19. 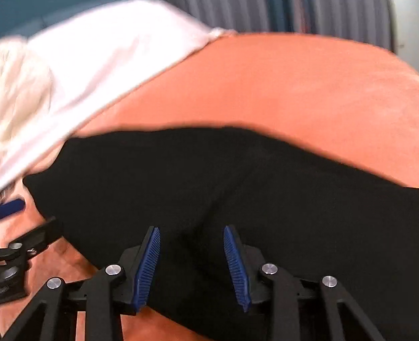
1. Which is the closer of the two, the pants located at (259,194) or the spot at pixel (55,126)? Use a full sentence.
From the camera's viewpoint, the closer of the pants located at (259,194) and the spot at pixel (55,126) is the pants located at (259,194).
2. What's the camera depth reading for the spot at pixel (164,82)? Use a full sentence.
From the lens, the spot at pixel (164,82) is about 58.4 centimeters away.
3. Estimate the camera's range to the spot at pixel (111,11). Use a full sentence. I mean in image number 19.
Along the camera's viewing axis, the spot at pixel (111,11) is 62.4 centimeters out.
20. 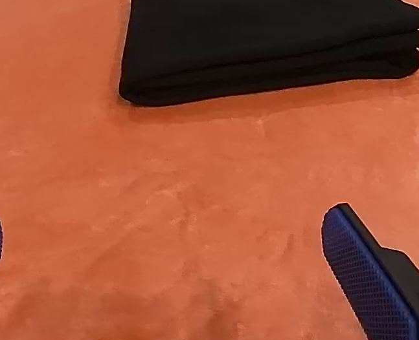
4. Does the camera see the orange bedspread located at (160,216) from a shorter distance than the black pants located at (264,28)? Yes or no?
Yes
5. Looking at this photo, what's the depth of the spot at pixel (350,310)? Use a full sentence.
The range from the camera to the spot at pixel (350,310) is 21.7 centimeters.
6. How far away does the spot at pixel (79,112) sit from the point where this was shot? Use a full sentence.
In this image, the depth of the spot at pixel (79,112) is roughly 34.8 centimeters.
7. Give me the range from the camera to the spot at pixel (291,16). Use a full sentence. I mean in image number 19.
From the lens, the spot at pixel (291,16) is about 126.0 centimeters away.
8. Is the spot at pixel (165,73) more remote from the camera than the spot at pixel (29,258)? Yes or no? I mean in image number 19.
Yes
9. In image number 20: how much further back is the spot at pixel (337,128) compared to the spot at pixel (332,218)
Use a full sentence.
The depth of the spot at pixel (337,128) exceeds that of the spot at pixel (332,218) by 20.4 centimeters.
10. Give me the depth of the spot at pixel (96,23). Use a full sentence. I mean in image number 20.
The spot at pixel (96,23) is at a depth of 45.7 centimeters.
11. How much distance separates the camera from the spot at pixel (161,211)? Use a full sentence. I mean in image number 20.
The camera is separated from the spot at pixel (161,211) by 27.5 centimeters.
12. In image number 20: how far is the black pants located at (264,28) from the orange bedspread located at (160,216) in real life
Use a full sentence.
The actual distance between the orange bedspread located at (160,216) and the black pants located at (264,28) is close to 19.1 centimeters.
